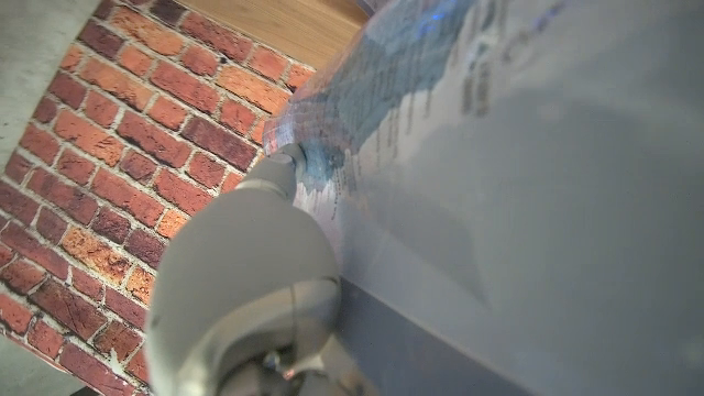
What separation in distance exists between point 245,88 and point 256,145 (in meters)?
0.131

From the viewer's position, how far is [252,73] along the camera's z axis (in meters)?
0.577

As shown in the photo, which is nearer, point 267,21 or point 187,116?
point 267,21

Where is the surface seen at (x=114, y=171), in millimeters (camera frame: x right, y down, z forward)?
(-546, -73, 577)

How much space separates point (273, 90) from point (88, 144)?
46.0 cm

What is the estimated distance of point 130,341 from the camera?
54.7cm

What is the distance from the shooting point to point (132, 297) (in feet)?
1.804

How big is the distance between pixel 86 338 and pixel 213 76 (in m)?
0.613

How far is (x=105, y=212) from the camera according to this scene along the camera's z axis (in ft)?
1.864

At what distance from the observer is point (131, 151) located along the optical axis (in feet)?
1.895

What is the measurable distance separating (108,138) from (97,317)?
382 mm

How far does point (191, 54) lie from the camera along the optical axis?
23.31 inches

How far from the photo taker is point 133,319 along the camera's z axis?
0.550 m

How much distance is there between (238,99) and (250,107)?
1.38 inches

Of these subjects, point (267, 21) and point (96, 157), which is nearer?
point (267, 21)

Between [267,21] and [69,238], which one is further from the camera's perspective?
[69,238]

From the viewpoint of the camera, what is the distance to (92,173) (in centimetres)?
57.9

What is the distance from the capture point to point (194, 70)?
1.926 ft

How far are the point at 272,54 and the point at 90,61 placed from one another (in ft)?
1.497

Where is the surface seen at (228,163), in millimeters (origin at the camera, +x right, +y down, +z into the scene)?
(-271, -87, 560)

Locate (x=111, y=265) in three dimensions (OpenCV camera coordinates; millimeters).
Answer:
(-534, 128, 557)
